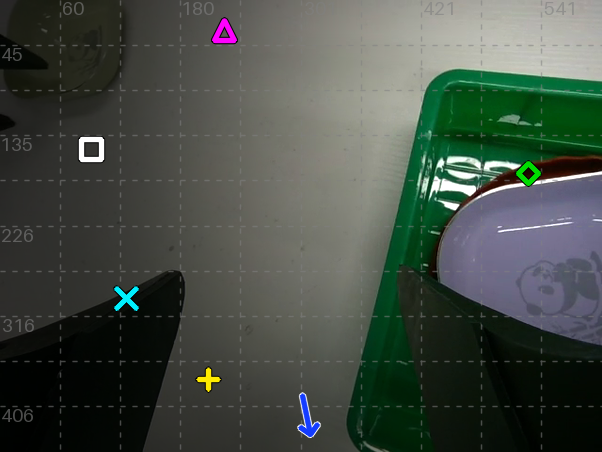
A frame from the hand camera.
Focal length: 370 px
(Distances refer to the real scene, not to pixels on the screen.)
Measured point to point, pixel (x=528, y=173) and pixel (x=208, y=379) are 29.0 cm apart.
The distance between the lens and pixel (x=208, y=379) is 31.5 cm.
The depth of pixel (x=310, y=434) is 28.5 cm.
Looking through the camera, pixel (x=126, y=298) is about 10.9 cm away.
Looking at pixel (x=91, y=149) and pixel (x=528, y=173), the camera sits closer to pixel (x=528, y=173).
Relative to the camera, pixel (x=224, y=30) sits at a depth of 35.8 cm.
